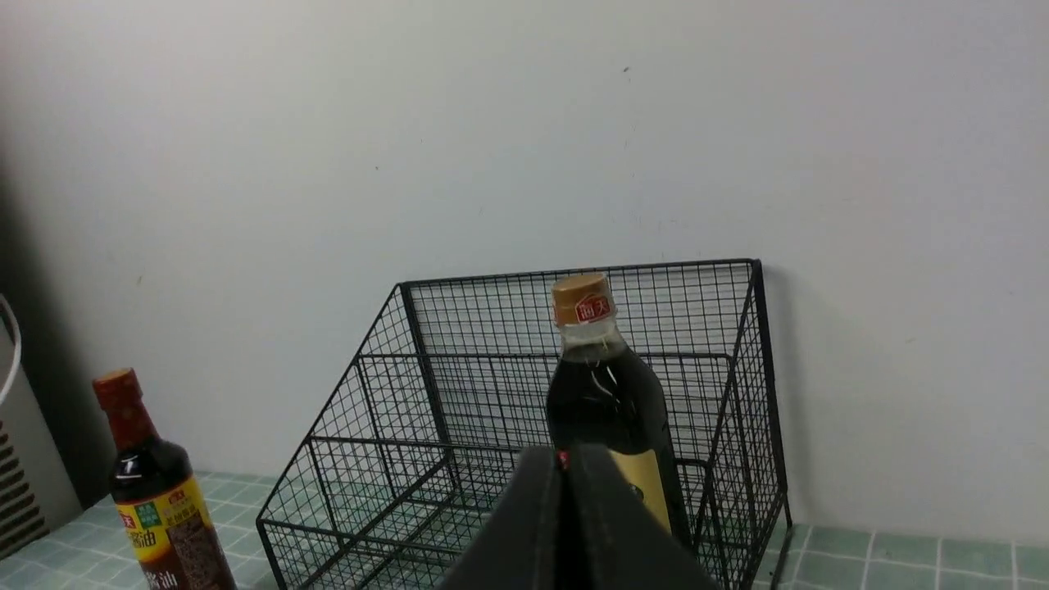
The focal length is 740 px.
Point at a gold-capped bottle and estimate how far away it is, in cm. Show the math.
Pixel: (607, 393)
Endpoints: (548, 422), (664, 400)
Size in pixels = √((664 − 548)² + (422 − 400)²) = 118 px
Actual size ≈ 6.8 cm
Depth = focal length × actual size / size in pixels = 740 × 6.8 / 118 = 42.6 cm
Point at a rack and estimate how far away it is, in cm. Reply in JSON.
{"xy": [459, 410], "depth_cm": 78.7}
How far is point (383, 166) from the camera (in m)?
0.74
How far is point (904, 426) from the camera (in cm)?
58.0
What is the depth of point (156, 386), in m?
1.05
